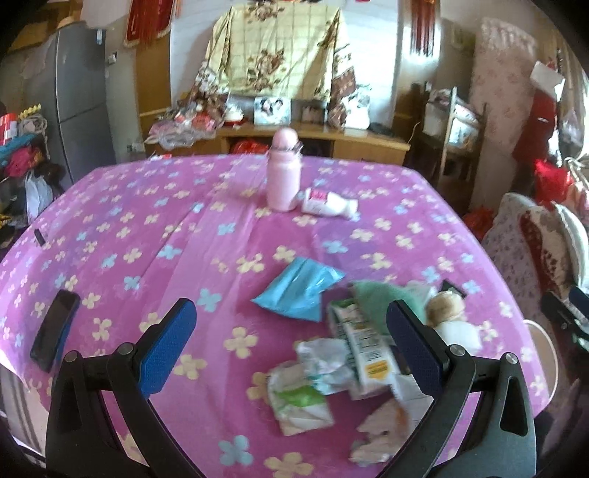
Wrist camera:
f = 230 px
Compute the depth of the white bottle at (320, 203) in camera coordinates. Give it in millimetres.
440 mm
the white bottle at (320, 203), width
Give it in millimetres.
49 mm
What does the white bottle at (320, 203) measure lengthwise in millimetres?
113 mm
